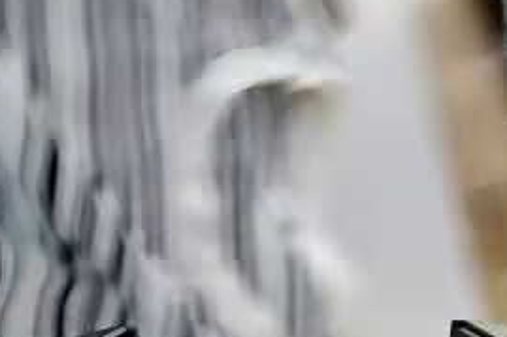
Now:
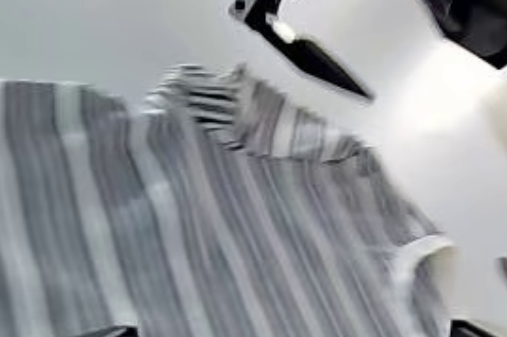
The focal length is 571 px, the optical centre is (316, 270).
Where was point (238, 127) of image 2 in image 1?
out of view
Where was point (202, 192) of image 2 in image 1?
out of view
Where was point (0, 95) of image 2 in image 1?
out of view
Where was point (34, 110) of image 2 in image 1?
out of view
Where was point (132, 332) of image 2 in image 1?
on the gripper
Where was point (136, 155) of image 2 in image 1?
out of view
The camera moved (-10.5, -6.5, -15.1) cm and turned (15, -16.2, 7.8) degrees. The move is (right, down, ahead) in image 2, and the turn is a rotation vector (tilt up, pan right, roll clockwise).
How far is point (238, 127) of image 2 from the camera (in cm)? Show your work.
In image 1: out of view, so can't triangulate
Depth by eye: about 34.2 cm
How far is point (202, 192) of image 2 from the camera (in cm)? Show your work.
In image 1: out of view, so can't triangulate
Depth by eye: about 30.1 cm
